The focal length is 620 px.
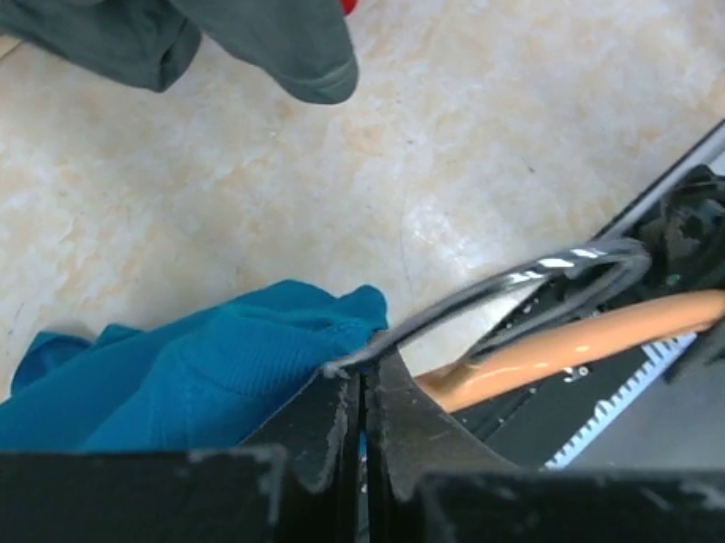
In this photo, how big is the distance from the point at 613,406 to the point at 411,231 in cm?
24.5

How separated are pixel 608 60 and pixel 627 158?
100mm

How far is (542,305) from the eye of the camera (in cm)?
57.2

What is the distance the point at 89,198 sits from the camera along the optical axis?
54.3 centimetres

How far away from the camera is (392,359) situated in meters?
0.13

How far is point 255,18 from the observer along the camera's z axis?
0.28 metres

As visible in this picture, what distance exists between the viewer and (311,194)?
1.846 ft

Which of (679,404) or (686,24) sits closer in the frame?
(679,404)

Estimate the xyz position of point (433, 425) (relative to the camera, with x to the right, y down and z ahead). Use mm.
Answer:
(10, 22, 90)

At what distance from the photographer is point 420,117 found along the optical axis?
581 mm

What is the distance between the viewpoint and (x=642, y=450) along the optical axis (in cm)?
56.1

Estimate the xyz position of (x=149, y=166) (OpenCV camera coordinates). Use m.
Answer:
(-0.191, -0.094, 0.551)

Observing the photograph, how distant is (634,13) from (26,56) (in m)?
0.58

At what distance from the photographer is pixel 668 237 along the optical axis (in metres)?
0.47

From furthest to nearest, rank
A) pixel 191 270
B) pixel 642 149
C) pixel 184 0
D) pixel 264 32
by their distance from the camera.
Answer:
1. pixel 642 149
2. pixel 191 270
3. pixel 184 0
4. pixel 264 32

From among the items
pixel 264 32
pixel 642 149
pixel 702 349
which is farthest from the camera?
pixel 642 149

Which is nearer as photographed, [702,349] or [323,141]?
[702,349]

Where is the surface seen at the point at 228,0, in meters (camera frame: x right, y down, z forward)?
(-0.065, -0.131, 0.297)

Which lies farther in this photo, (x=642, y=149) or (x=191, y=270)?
(x=642, y=149)

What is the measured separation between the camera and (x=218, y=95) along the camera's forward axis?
56.4cm

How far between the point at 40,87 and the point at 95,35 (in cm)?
7.1

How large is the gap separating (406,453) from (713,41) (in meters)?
0.69

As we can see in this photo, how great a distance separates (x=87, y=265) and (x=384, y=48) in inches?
13.26
